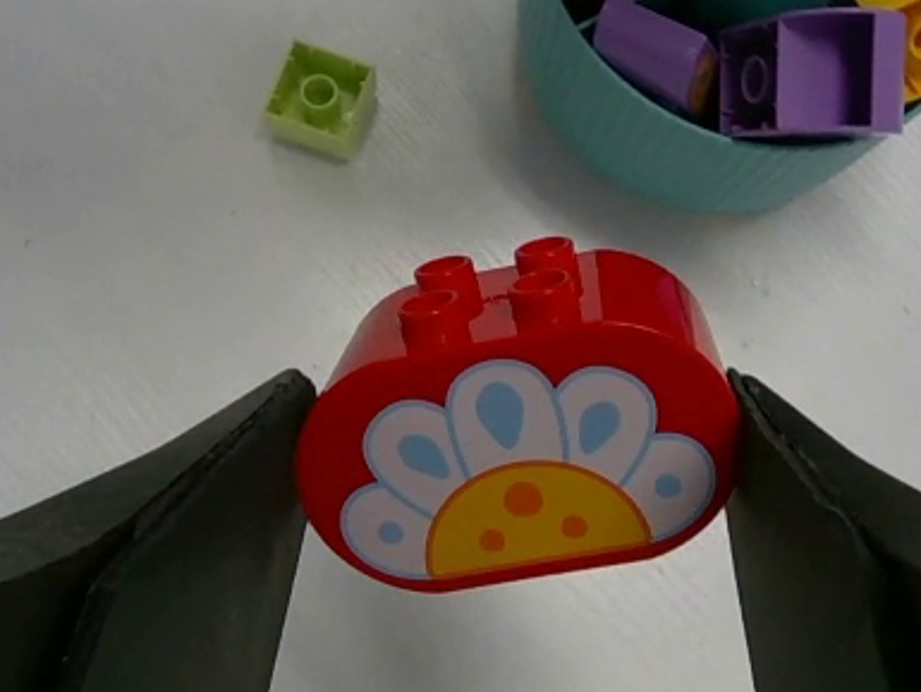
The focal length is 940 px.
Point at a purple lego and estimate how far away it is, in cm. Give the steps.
Pixel: (807, 73)
Endpoints: (721, 74), (903, 74)
Apparent size = 903 - 721 = 182 px
Actual size ~ 5.2 cm
Depth = focal length * actual size / apparent size = 940 * 5.2 / 182 = 26.9 cm
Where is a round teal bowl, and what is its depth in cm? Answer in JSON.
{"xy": [632, 140], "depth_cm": 29.8}
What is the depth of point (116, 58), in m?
0.351
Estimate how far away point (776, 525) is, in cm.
11.2
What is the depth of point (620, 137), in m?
0.303
